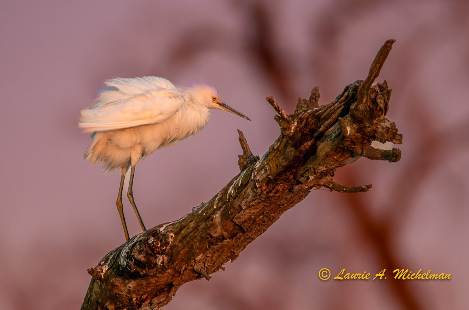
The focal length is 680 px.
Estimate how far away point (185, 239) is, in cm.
112.4
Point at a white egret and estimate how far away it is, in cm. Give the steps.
Location: (144, 124)
Edge pixels: (84, 157), (208, 84)
Span in pixels = √((208 - 84)² + (157 - 84)²) = 144 px
Actual span ≈ 32.0 cm
Depth = focal length · actual span / span in pixels = 680 · 32.0 / 144 = 151.1 cm
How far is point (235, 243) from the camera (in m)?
1.113
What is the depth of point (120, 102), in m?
1.466
